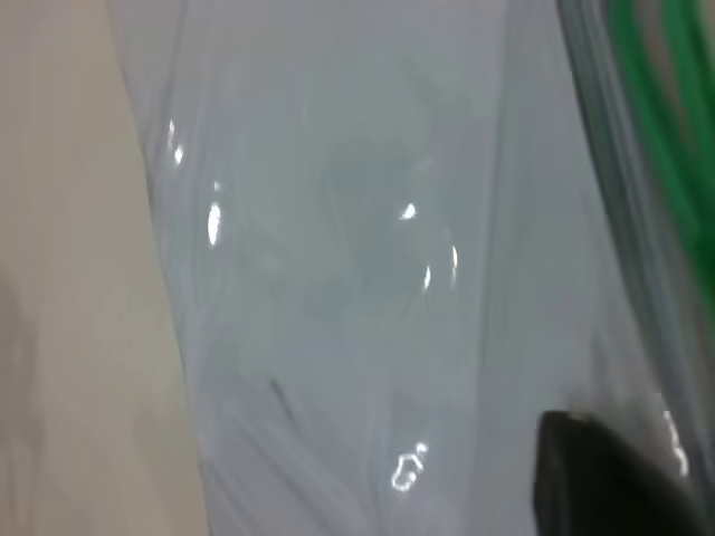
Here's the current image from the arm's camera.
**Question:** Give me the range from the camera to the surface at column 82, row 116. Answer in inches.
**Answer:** Roughly 15.0 in.

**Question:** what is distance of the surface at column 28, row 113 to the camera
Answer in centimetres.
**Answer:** Roughly 44.2 cm.

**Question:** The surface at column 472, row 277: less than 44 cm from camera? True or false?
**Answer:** True.

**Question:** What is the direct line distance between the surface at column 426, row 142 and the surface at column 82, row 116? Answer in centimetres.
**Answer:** Roughly 25.6 cm.

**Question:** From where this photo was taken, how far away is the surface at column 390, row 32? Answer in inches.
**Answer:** Roughly 8.1 in.

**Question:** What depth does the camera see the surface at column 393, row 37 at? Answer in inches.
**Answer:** Roughly 8.1 in.

